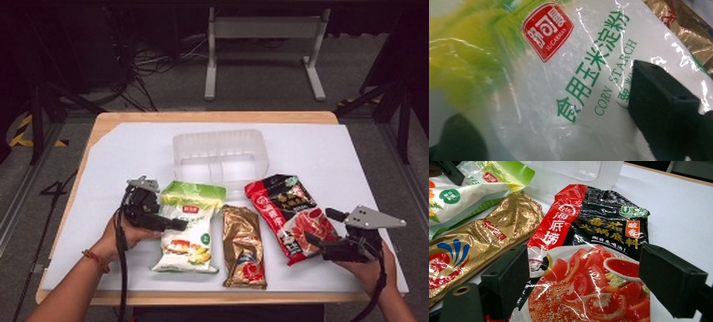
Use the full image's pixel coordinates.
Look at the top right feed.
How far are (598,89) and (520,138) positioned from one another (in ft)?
0.121

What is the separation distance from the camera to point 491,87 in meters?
0.088

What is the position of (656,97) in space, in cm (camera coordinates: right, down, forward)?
(3.0, 0.6, 8.1)

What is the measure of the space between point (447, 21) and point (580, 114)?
0.222 feet

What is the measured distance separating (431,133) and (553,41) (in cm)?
6.5

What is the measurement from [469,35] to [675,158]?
91 millimetres

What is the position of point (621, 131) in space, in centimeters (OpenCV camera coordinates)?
(2.1, 2.1, 9.7)

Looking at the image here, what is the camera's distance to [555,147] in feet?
0.292

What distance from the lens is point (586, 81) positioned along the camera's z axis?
9.6 cm

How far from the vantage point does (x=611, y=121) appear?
9.7cm

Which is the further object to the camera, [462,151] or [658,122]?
[658,122]

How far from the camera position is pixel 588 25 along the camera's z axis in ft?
0.340

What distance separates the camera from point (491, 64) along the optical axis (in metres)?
0.092

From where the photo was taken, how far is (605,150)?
9.4 centimetres

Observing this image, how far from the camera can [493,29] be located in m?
0.095

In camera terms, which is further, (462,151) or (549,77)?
(549,77)

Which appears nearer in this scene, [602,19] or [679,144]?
[679,144]

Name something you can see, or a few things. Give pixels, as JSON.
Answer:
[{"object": "printed film", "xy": [575, 91]}]
